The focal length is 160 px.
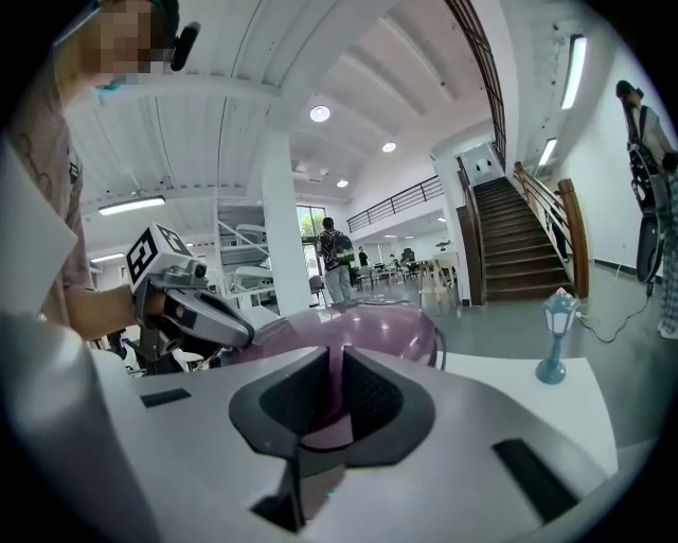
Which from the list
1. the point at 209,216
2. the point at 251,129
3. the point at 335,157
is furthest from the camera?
the point at 335,157

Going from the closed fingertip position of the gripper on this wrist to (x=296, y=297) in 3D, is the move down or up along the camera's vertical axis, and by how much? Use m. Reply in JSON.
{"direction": "down", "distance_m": 0.190}

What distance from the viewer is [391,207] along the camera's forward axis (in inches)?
263.84

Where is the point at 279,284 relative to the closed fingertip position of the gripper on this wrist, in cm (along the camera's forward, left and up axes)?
(122.8, 50.6, -8.1)

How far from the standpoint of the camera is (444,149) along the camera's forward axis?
190.17 inches

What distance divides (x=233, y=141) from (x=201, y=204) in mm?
1820

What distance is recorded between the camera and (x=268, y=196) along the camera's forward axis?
132.2 cm

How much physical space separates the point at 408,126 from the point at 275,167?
7285 mm

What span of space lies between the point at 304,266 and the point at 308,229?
685.3 centimetres

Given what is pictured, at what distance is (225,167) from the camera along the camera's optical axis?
187.5cm

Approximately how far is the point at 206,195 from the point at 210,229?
1.979m

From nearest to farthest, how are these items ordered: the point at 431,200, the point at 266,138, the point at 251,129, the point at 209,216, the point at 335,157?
the point at 266,138 < the point at 251,129 < the point at 209,216 < the point at 431,200 < the point at 335,157

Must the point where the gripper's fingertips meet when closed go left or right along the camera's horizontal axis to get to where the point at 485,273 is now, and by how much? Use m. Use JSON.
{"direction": "right", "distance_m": 2.198}

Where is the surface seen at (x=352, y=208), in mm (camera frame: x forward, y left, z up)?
(8218, -735, 3252)

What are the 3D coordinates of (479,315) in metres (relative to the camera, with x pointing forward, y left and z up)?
(1.463, -1.630, -0.535)

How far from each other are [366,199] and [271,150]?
696.6 cm

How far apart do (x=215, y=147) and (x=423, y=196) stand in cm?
663.0

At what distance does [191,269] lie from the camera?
17.2cm

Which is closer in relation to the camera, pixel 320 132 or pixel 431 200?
pixel 320 132

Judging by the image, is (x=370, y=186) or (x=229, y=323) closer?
(x=229, y=323)

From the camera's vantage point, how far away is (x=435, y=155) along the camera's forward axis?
5.218 meters

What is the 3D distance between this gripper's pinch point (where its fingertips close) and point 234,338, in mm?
111

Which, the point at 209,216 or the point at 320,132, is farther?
the point at 320,132

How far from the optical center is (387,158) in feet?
20.962

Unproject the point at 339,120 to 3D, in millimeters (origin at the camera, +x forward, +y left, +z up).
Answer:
(4280, -37, 5060)

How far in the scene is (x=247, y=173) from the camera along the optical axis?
2207 millimetres

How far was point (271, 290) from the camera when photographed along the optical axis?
56.32 inches
